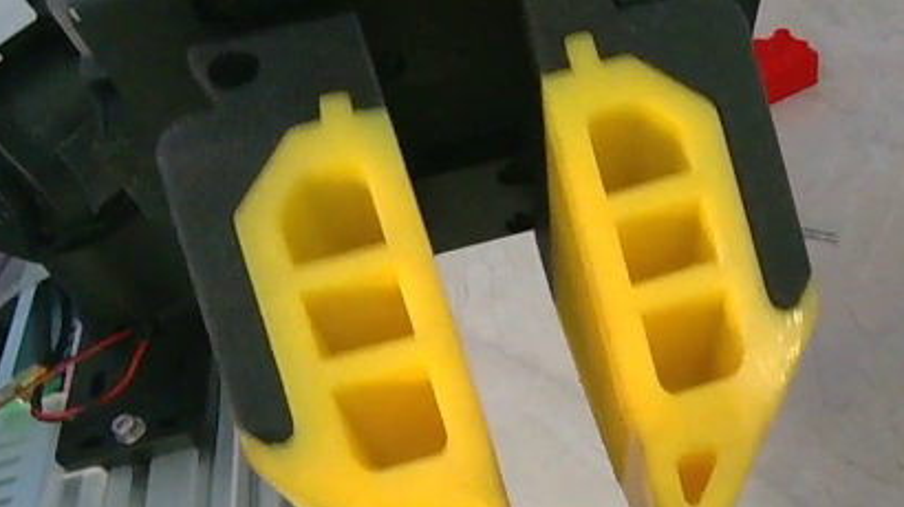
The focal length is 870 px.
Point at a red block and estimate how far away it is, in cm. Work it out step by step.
Pixel: (786, 58)
Edges: (774, 31), (799, 90)
Apparent size = sqrt((799 - 774)^2 + (90 - 31)^2) = 64 px
Actual size: about 3.5 cm
Distance = focal length * actual size / apparent size = 870 * 3.5 / 64 = 47.6 cm
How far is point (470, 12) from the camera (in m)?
0.117
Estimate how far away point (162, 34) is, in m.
0.105
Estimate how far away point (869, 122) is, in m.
0.458
